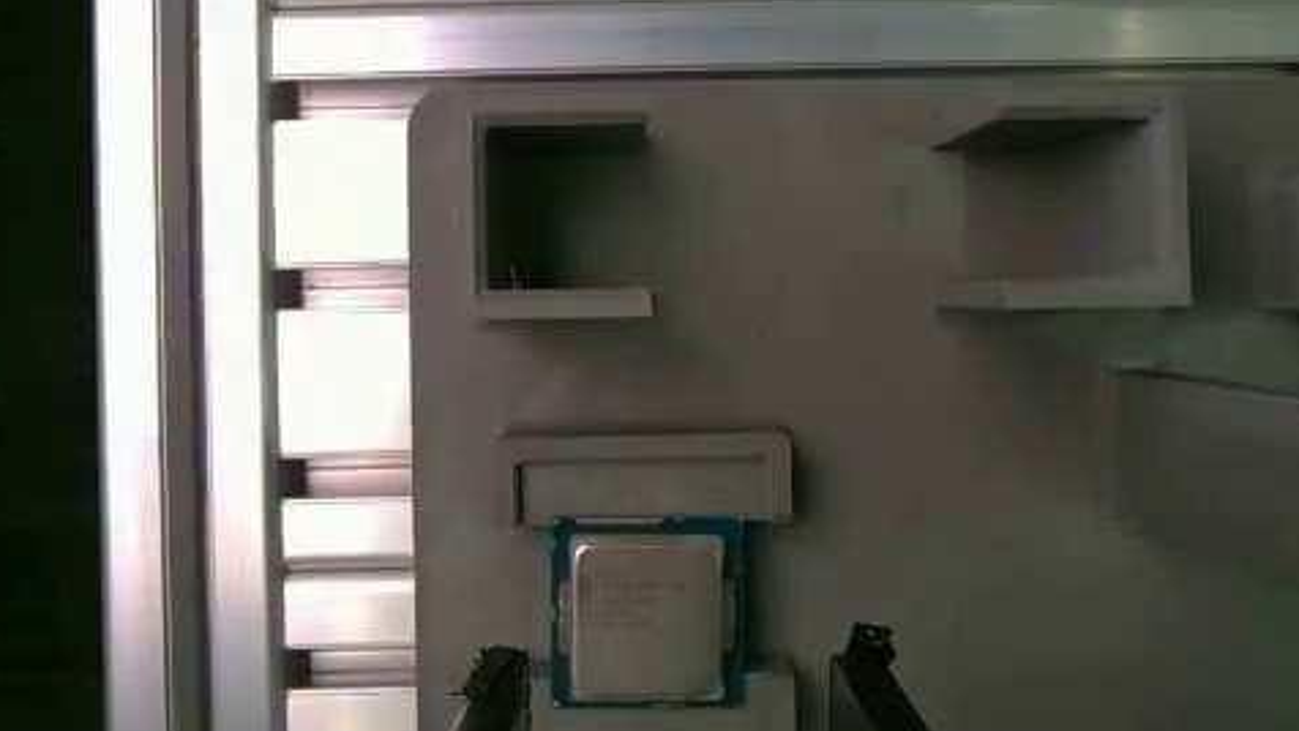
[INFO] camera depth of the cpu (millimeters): 208
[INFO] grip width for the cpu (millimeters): 38
